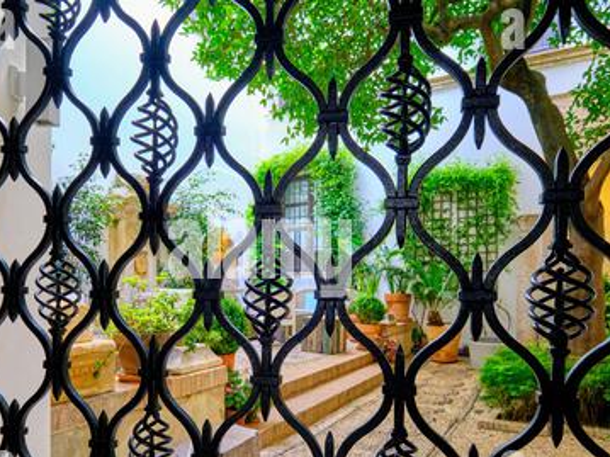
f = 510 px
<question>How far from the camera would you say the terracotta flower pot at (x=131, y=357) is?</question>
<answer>I'd estimate 3.65 meters.</answer>
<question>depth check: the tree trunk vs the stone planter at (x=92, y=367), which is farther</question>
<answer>The tree trunk is deeper.</answer>
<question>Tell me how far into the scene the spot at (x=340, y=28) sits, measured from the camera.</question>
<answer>I'd say 3.90 meters.</answer>
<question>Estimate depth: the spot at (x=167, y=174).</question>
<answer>Close to 1.36 meters.</answer>
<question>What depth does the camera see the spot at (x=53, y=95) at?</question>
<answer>The depth is 1.37 meters.</answer>
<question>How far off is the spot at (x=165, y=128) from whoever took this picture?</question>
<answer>I'd say 1.34 meters.</answer>
